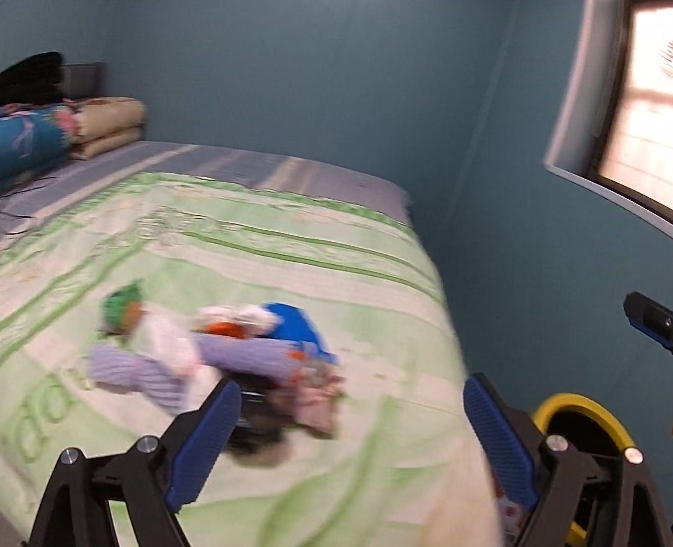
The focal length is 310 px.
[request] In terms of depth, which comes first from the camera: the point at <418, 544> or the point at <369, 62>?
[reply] The point at <418, 544>.
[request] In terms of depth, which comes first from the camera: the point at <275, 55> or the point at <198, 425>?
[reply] The point at <198, 425>.
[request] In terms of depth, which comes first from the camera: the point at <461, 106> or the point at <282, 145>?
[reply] The point at <461, 106>.
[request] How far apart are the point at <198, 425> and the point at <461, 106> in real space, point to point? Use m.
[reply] About 1.87 m.
